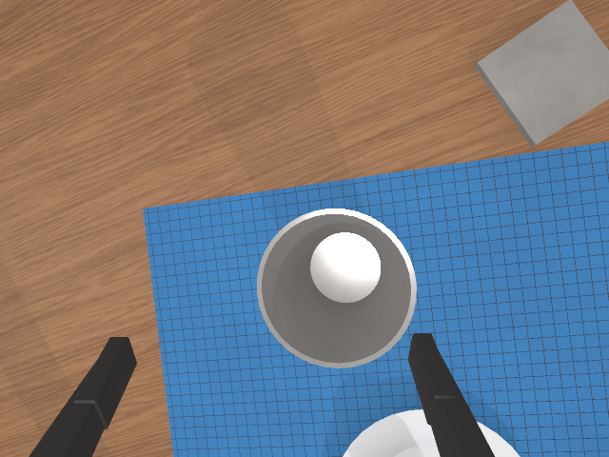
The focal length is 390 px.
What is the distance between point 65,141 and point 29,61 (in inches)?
3.39

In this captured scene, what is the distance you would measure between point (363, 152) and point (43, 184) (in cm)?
30.4

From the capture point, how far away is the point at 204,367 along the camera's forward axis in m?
0.345

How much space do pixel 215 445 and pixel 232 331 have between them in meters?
0.104

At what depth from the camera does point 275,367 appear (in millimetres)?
334

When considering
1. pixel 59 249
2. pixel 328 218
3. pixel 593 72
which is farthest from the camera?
pixel 59 249

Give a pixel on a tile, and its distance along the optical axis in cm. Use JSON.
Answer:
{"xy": [549, 73], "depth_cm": 28.6}

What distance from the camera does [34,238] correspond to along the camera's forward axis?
37.3cm

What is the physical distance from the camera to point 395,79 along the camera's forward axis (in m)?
0.314

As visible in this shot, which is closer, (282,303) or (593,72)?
(282,303)

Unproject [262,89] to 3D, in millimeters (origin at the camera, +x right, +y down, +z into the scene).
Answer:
(-36, -119, 332)

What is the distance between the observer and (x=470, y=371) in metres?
0.307

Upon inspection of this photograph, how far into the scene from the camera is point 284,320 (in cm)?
24.3

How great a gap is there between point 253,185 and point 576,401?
30.6cm

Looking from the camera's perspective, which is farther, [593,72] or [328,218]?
[593,72]

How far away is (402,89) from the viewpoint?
1.026 ft

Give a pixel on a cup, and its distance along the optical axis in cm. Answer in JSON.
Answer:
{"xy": [336, 288], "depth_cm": 31.9}

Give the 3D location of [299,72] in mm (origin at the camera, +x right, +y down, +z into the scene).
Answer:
(-4, -132, 327)

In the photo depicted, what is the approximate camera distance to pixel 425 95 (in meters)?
0.310
